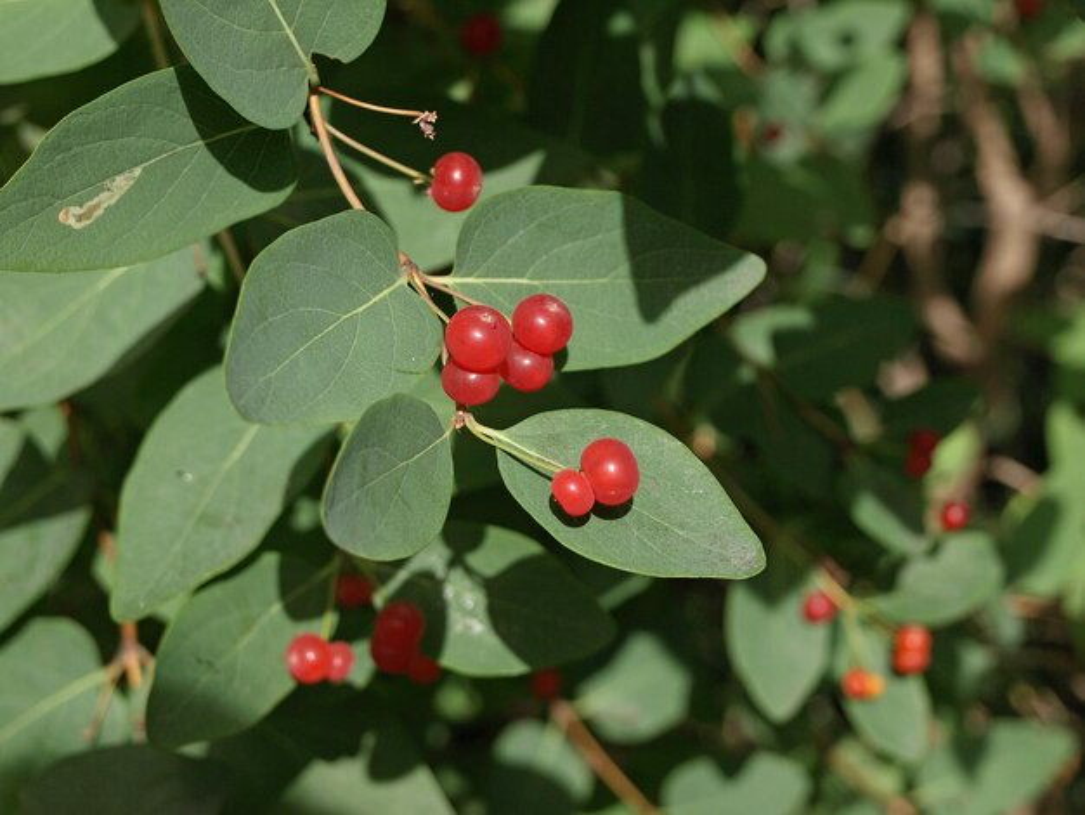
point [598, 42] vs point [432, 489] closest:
point [432, 489]
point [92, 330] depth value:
254 millimeters
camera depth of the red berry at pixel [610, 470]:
202 millimeters
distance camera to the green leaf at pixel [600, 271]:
220 millimeters
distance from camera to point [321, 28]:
212 millimeters
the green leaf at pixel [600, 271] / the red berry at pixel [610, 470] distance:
30 millimeters
